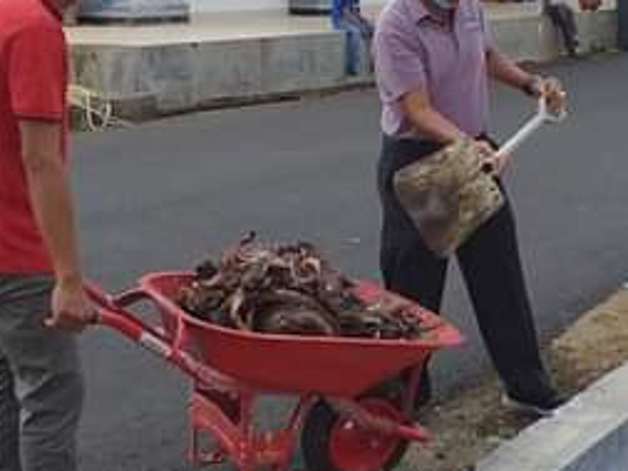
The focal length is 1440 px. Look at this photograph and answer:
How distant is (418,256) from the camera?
4755 mm

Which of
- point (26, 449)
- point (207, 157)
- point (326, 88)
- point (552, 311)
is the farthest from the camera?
point (326, 88)

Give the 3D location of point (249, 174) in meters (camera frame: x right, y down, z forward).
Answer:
(-0.43, -0.41, 9.76)

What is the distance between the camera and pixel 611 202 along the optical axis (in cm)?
877

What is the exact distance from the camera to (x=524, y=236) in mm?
7803

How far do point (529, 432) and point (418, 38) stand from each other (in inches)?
51.2

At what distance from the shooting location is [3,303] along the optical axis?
3.57 metres

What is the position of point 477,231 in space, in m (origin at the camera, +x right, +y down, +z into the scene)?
(0.55, -0.01, 4.82)

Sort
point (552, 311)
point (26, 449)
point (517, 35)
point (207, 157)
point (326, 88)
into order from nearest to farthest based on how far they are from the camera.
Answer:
point (26, 449) → point (552, 311) → point (207, 157) → point (326, 88) → point (517, 35)

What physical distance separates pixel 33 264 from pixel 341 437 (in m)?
1.16

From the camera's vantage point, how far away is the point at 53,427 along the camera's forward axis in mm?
3636

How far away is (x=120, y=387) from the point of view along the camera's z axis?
5.38 metres

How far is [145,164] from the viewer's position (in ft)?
33.7

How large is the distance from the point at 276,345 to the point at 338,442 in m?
0.66

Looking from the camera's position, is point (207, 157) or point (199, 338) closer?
point (199, 338)

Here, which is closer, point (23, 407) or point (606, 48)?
point (23, 407)

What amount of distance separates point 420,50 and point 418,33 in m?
0.06

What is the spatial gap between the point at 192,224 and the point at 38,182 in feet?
15.7

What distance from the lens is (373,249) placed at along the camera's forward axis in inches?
296

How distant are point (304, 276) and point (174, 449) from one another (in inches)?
41.5

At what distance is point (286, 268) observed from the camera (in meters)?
3.99

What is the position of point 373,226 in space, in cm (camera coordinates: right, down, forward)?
(34, -5, 807)

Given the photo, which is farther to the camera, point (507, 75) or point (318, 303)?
point (507, 75)
